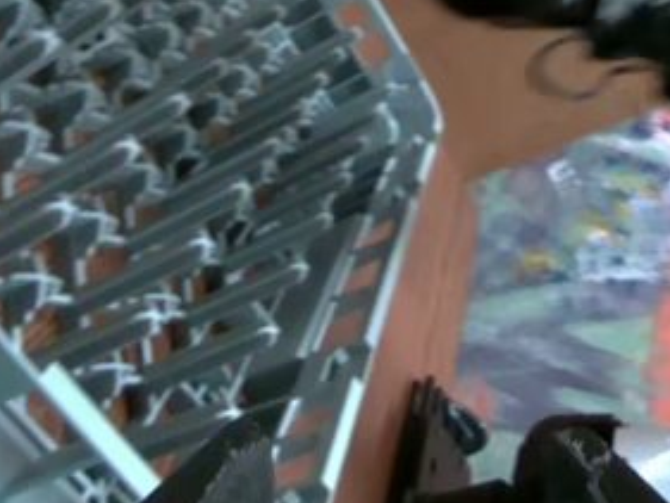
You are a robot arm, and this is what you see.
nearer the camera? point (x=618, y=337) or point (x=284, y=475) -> Point (x=284, y=475).
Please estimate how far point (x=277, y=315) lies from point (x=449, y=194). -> 18.1 in.
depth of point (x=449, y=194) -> 35.9 in.
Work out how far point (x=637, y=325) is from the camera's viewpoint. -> 39.7 in.
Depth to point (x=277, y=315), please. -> 19.6 in.
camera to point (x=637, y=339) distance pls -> 40.0 in.
